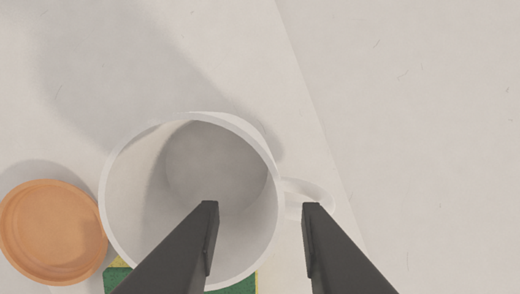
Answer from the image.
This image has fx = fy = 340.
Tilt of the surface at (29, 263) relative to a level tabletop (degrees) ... 61
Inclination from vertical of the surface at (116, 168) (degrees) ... 4
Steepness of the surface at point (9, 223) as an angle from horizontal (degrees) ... 59
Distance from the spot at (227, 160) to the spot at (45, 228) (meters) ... 0.148
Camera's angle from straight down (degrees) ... 11
